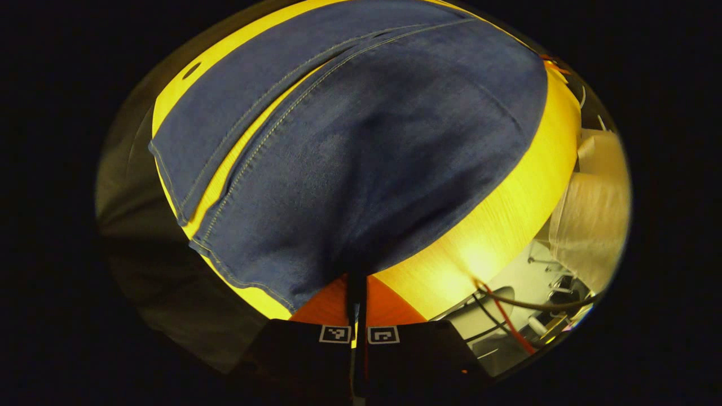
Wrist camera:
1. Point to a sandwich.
Can't see any sandwich
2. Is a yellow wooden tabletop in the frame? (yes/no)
Yes
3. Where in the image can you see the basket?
Not in frame
